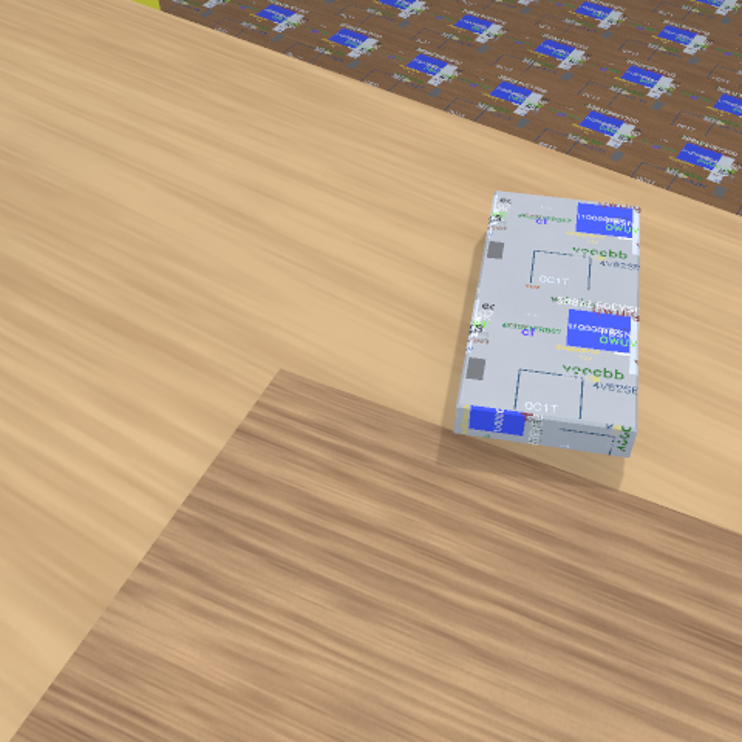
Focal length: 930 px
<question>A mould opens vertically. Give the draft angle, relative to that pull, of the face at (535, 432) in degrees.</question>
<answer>0</answer>
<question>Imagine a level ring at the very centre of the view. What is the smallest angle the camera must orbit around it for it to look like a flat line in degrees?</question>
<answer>49</answer>
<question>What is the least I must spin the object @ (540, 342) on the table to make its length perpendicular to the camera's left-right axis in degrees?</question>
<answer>13</answer>
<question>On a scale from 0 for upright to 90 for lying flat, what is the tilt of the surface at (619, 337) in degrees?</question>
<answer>90</answer>
